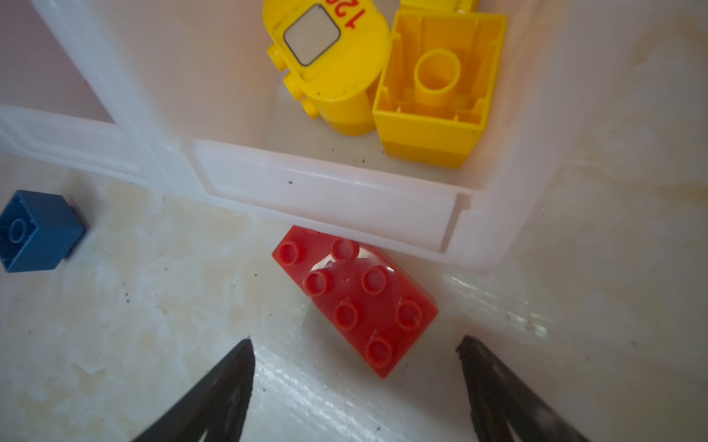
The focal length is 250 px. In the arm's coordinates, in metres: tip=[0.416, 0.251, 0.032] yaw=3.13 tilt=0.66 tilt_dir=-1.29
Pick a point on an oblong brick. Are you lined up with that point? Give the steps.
Oblong brick: at (354, 298)
Spot straight below the gripper: (356, 356)
Gap right in the image ≈ 0.001 m
Gap up in the image ≈ 0.020 m
Image right, in the arm's axes = (cos(yaw), sin(yaw)) = (cos(3.13), sin(3.13)) = (-1.000, 0.012)
Image up, in the arm's axes = (-sin(yaw), cos(yaw)) = (-0.012, -1.000)
Move = gap right * image right + gap up * image up = 0.001 * (-1.000, 0.012) + 0.020 * (-0.012, -1.000) = (-0.001, -0.020) m
Goal = tip + move = (0.416, 0.251) + (-0.001, -0.020) = (0.415, 0.231) m
Distance to move = sqrt((-0.001)^2 + (-0.020)^2) = 0.02002 m
Lined up (within 0.02 m)? 0.02002 >= 0.02, so no
